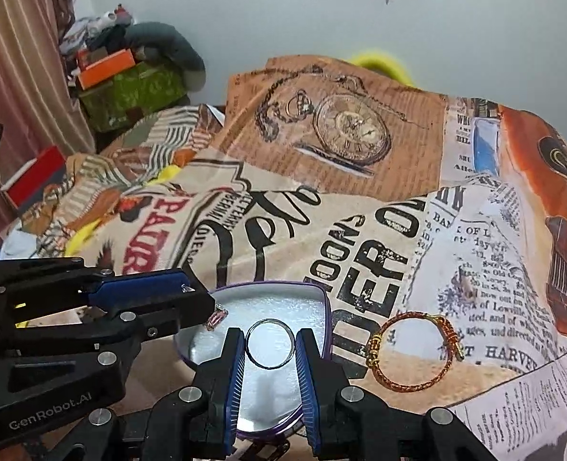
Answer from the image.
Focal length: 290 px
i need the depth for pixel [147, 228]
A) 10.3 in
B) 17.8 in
A
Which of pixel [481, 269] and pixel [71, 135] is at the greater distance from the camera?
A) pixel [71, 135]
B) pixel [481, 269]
A
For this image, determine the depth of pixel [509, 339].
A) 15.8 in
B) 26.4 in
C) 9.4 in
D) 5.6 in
D
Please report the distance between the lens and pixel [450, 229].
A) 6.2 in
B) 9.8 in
B
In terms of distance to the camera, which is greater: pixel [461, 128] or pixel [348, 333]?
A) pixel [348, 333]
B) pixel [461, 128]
B
